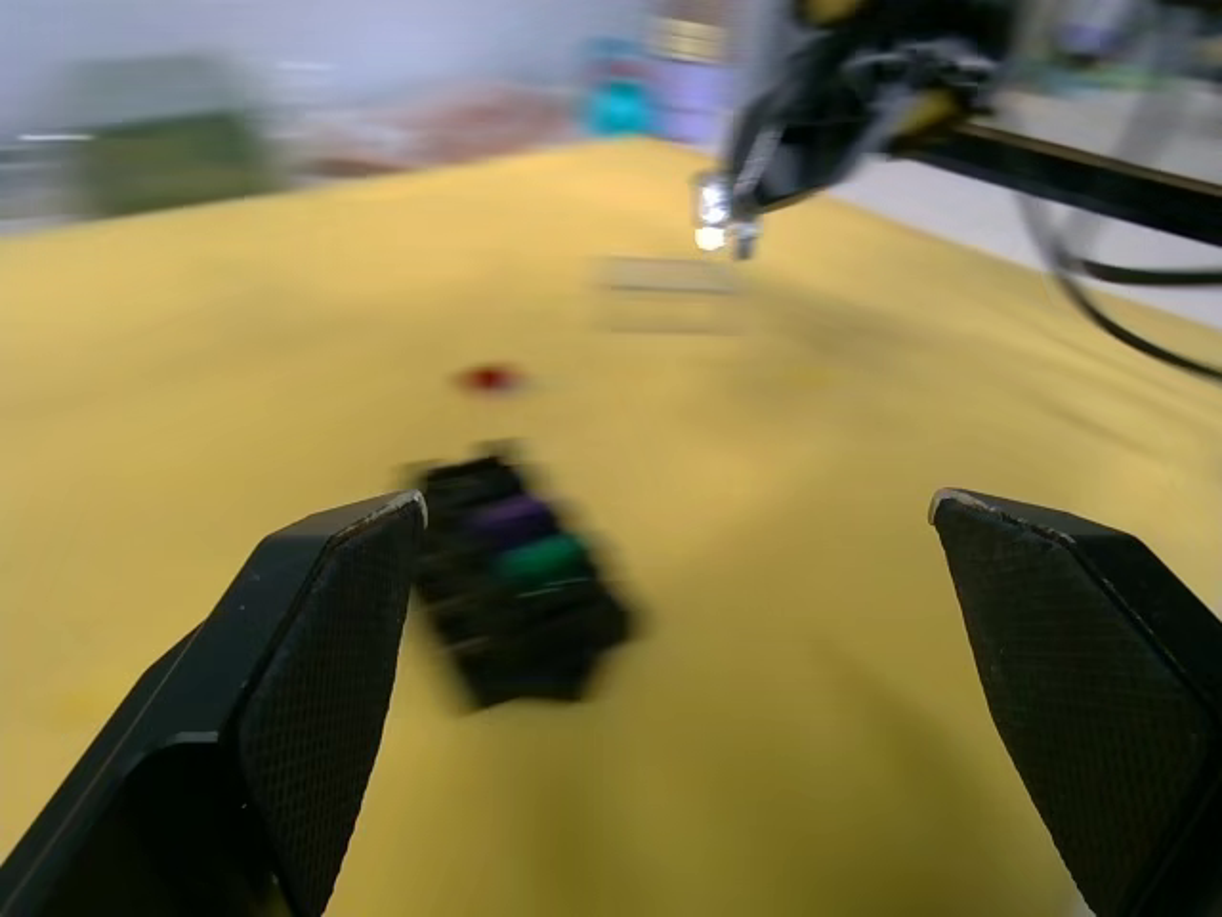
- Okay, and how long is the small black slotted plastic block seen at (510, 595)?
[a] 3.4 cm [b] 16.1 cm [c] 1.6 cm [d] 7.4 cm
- [d]
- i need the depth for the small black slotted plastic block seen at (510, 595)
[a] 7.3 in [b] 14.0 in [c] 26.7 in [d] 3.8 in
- [a]
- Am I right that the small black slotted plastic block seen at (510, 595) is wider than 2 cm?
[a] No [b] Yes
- [b]
